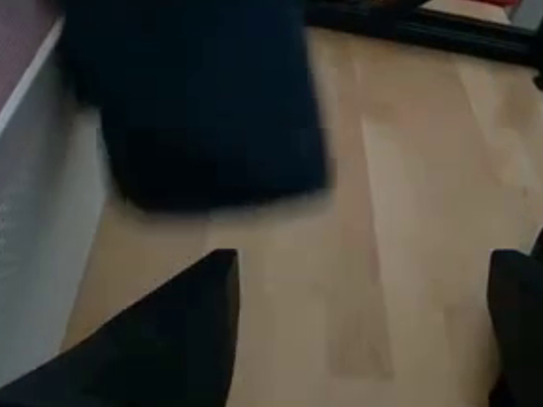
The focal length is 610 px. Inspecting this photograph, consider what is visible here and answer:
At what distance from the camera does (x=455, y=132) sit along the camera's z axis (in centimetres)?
60.9

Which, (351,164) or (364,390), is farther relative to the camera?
(351,164)

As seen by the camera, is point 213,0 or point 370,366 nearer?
point 213,0

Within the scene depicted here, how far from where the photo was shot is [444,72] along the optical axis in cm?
70.0

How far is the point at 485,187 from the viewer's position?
54.9 cm

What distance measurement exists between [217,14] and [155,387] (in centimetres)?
10.1

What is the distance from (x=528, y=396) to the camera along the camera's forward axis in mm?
91

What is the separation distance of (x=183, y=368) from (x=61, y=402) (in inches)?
0.73

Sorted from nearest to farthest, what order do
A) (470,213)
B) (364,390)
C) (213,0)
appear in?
(213,0)
(364,390)
(470,213)

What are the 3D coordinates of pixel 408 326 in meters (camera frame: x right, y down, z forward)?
(0.094, 0.084, 0.416)

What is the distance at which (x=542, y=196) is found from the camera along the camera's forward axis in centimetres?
55.3

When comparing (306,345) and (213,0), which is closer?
(213,0)

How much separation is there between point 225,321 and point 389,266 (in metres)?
0.37

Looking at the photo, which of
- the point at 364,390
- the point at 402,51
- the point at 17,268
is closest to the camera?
the point at 17,268

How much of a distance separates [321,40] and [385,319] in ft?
1.30

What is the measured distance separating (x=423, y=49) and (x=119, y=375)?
73.2cm

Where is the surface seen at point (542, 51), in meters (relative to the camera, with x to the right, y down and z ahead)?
(0.349, -0.196, 0.754)

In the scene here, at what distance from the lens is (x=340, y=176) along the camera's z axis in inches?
20.68

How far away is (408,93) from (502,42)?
8.08 inches

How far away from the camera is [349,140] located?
22.28 inches

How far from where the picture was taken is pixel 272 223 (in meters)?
0.47

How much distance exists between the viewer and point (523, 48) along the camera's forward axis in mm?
760

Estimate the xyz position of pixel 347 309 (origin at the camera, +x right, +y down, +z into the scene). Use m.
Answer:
(0.053, 0.072, 0.419)
